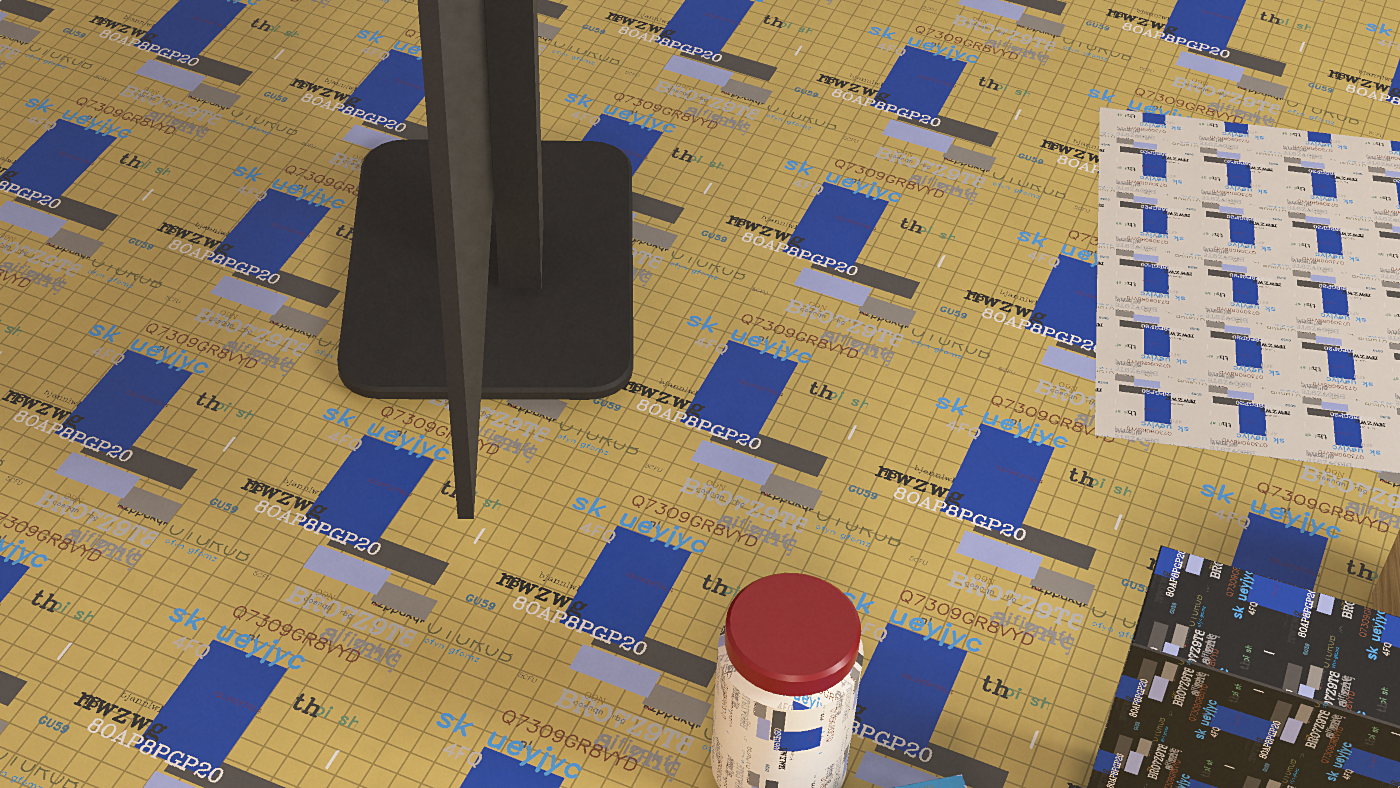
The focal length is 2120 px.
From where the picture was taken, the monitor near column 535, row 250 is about 1235 millimeters away.
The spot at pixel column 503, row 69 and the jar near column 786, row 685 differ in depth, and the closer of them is the jar near column 786, row 685.
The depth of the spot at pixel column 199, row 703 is 1061 millimeters.
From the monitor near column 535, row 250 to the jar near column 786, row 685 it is 385 millimeters.
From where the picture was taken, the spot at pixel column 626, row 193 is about 1318 millimeters away.
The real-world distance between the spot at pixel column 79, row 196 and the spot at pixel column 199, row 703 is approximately 399 millimeters.
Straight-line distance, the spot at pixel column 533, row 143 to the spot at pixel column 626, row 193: 150 millimeters.
